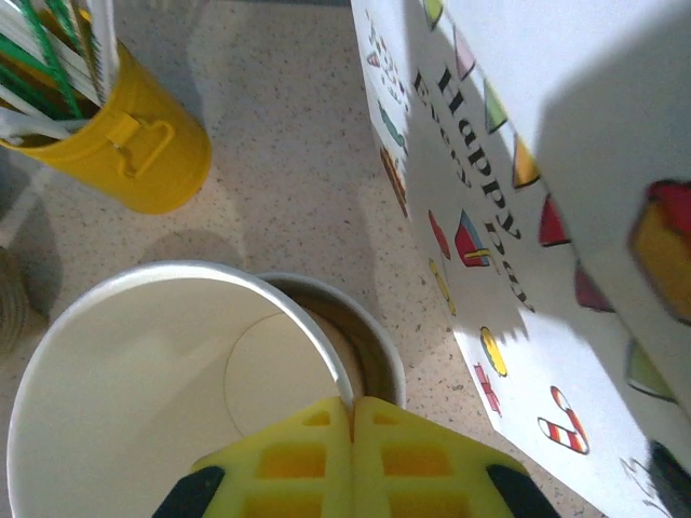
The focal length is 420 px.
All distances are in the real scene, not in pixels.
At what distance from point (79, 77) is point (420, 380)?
0.977 feet

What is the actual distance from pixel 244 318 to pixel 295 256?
0.532 feet

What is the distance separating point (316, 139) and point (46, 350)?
0.263 meters

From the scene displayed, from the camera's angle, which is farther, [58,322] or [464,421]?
[464,421]

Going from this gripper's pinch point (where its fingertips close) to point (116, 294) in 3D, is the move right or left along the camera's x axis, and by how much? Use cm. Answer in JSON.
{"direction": "left", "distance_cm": 5.9}

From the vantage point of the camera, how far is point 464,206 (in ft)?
0.470

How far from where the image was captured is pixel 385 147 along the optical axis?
0.257 m

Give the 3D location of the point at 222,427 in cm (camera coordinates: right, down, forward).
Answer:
(-4.8, 6.3, 16.2)

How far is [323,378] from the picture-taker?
0.159m

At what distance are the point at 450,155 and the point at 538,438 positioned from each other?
0.402 ft

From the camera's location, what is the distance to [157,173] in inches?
11.47

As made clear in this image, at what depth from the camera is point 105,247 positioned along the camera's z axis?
341 millimetres

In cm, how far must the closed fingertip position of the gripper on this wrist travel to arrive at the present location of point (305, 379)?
7.1

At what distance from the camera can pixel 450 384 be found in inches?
11.06

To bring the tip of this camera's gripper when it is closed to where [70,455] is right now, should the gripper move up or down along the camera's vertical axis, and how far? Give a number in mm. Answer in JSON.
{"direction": "down", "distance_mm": 17}

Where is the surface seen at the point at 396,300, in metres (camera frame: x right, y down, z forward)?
(0.035, 0.026, 0.298)

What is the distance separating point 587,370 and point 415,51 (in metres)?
0.100

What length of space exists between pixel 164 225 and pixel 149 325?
0.234 m

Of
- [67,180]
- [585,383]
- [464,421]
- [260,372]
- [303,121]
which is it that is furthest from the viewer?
[67,180]

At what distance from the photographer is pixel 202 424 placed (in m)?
0.155

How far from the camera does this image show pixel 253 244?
1.057 ft

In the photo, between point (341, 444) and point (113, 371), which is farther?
point (113, 371)

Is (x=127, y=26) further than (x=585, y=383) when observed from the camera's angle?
Yes

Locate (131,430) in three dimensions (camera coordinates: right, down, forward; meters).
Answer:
(-0.068, 0.053, 0.132)

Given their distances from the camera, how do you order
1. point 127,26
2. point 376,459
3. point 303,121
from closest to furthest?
point 376,459 < point 303,121 < point 127,26

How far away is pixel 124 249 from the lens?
0.338 metres

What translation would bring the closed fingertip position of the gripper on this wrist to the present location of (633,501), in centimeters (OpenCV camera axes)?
(6.7, 2.3, 0.8)
